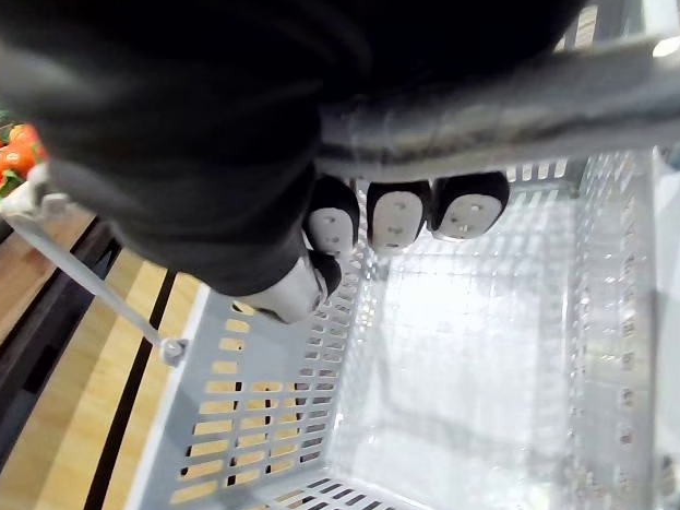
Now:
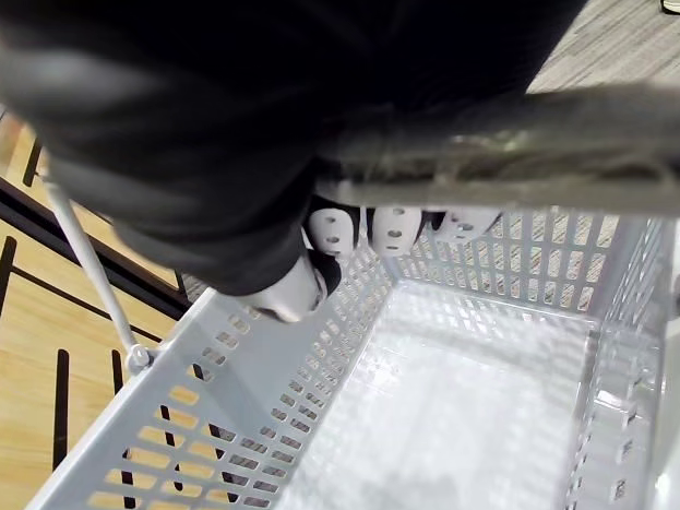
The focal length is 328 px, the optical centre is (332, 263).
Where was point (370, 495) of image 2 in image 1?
out of view
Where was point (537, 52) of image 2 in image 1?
on the gripper
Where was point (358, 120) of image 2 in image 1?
moved
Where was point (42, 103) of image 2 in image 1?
on the gripper
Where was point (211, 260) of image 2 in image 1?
on the gripper
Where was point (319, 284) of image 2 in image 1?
on the gripper
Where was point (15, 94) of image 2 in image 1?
on the gripper
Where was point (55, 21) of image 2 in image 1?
on the gripper
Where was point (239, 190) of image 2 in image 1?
on the gripper
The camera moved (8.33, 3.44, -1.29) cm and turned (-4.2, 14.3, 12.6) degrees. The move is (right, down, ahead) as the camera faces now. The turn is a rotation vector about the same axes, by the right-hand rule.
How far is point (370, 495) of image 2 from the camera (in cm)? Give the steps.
Same point in image 1: out of view, so can't triangulate
Depth ~ 27.7 cm
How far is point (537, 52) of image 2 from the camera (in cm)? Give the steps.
Same point in image 1: it moves with the camera, so can't triangulate
Depth ~ 5.8 cm
